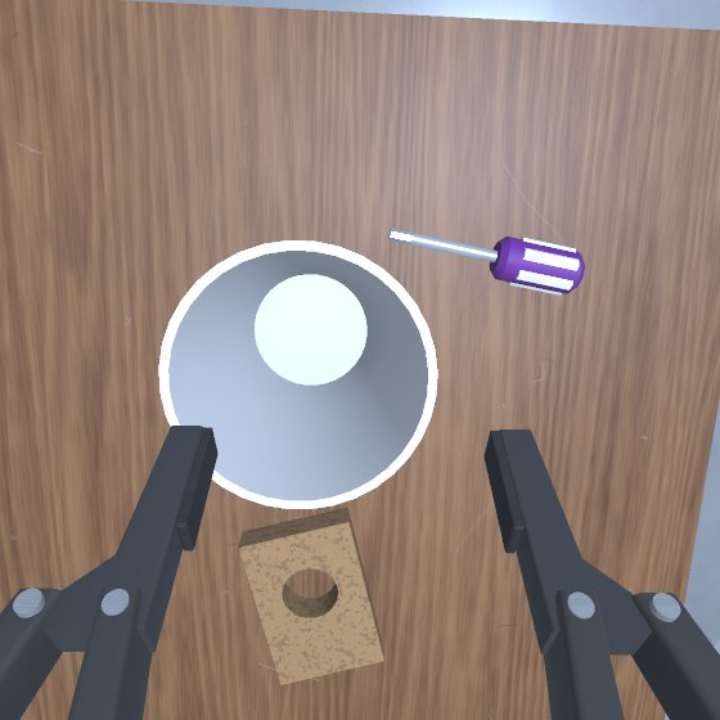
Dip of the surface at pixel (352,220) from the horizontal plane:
0 deg
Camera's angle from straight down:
13 deg
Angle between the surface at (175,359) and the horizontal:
81 deg
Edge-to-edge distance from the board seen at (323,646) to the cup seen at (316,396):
6.5 centimetres
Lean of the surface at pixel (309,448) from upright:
7 deg
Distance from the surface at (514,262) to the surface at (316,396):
11.0 centimetres
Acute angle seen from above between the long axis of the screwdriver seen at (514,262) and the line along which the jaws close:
11 deg
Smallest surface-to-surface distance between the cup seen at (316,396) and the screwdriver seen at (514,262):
2.5 centimetres
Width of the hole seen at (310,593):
2.9 centimetres
